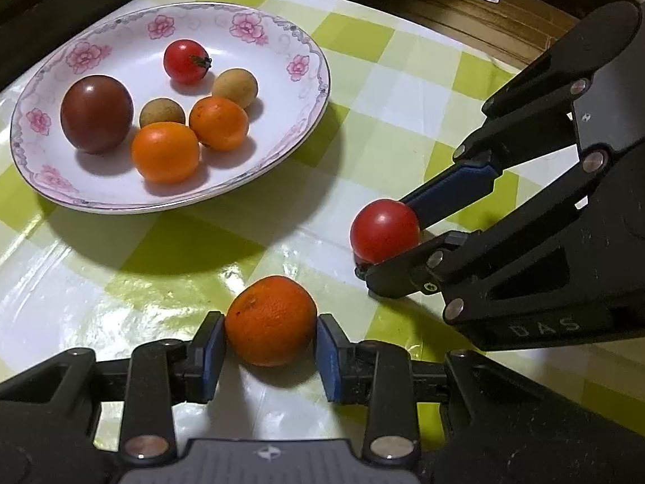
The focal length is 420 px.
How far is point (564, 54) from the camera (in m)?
0.12
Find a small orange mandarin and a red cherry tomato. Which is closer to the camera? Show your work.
Small orange mandarin: pixel (271, 322), depth ≈ 14.2 cm
Red cherry tomato: pixel (185, 61), depth ≈ 23.2 cm
Depths: 14.2 < 23.2
Closer: small orange mandarin
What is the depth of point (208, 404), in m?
0.15
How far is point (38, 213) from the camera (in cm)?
20.0
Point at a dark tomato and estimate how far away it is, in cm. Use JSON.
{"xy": [96, 113], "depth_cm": 19.1}
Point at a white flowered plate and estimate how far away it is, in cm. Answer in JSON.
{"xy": [310, 61], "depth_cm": 22.2}
